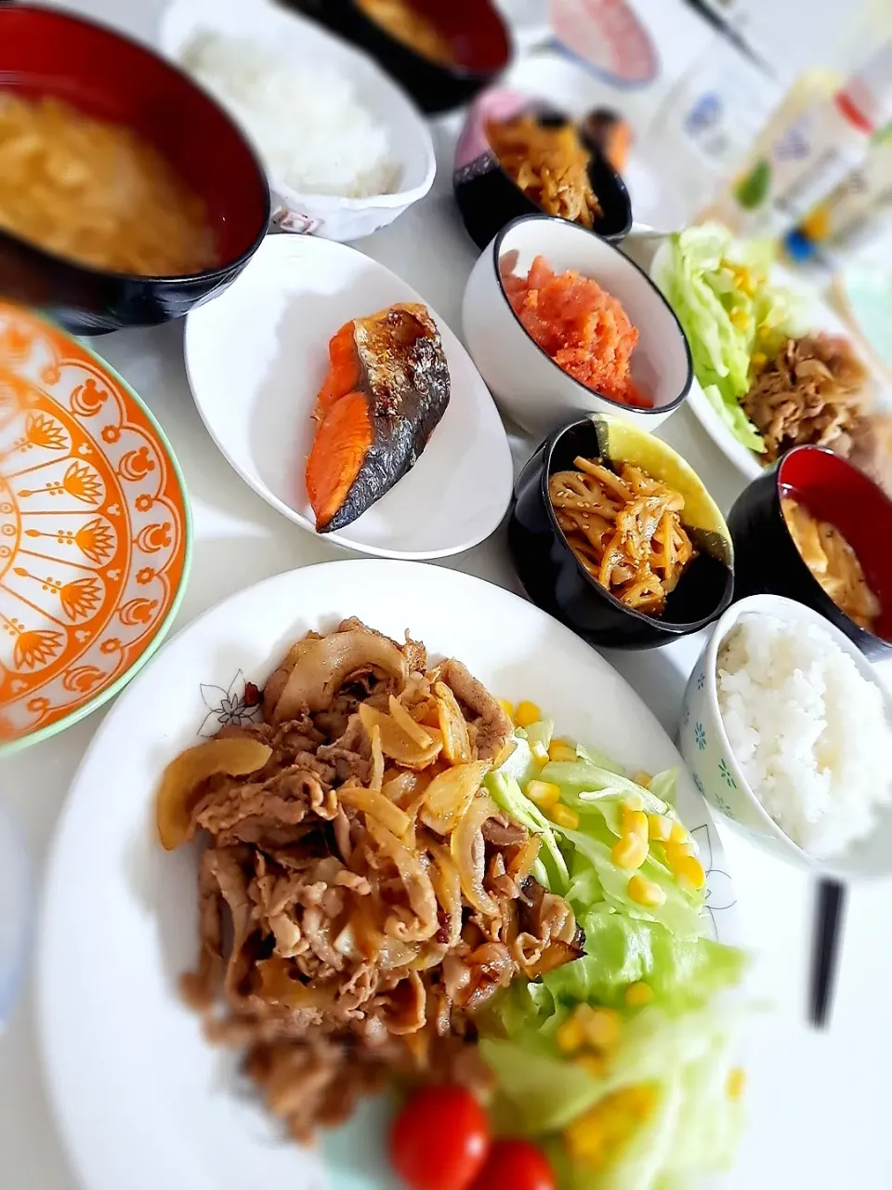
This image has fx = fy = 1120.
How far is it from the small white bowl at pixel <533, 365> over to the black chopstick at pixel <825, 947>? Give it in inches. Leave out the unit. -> 11
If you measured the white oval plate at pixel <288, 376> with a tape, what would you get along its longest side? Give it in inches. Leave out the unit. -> 6
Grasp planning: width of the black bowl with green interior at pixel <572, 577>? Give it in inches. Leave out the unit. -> 4
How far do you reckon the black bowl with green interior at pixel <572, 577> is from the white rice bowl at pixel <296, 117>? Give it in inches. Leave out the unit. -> 8
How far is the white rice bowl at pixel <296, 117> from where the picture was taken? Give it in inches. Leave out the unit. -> 17
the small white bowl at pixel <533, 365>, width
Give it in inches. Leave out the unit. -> 5
